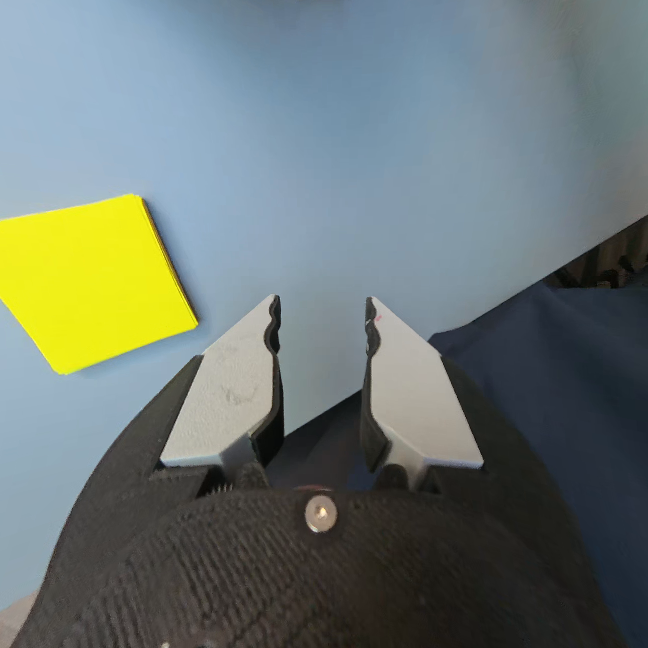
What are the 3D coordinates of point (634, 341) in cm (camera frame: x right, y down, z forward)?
(20.8, 1.2, 18.2)

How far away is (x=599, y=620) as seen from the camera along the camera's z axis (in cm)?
4.1

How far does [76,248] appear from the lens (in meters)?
0.14

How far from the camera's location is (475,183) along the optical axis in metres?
0.22

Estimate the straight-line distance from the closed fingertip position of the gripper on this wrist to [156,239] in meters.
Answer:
0.10

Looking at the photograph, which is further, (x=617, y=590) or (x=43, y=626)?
(x=617, y=590)

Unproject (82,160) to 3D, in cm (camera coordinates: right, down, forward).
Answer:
(-12.7, -8.6, 14.2)

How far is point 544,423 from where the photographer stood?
0.556 feet

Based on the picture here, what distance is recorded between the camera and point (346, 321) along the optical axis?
218mm

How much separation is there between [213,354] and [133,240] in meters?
0.10

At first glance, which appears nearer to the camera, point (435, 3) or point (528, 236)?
point (435, 3)

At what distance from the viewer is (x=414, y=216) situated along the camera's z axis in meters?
0.21

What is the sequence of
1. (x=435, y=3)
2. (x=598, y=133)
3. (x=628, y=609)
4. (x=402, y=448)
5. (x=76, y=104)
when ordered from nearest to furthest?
1. (x=402, y=448)
2. (x=628, y=609)
3. (x=76, y=104)
4. (x=435, y=3)
5. (x=598, y=133)

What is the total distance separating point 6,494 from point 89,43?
260 mm

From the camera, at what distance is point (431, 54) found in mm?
186

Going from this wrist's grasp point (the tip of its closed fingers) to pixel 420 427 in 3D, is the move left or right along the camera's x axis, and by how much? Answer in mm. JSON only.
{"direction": "right", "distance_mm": 25}

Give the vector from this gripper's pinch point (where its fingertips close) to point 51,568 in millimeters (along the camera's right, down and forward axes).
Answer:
(-46, 57, -106)

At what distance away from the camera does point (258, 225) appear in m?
0.18

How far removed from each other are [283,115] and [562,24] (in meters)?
0.24

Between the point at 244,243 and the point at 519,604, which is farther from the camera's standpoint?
the point at 244,243

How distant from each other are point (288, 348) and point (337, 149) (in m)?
0.14

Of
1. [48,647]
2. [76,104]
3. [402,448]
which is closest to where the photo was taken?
[48,647]

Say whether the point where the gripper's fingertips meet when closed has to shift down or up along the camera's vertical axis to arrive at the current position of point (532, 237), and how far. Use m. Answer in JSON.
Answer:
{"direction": "up", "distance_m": 0.068}

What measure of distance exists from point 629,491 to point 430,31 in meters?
0.29

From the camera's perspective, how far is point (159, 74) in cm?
14.4

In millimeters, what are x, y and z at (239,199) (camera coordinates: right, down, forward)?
(-53, -79, 171)

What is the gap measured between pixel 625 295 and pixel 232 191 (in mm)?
316
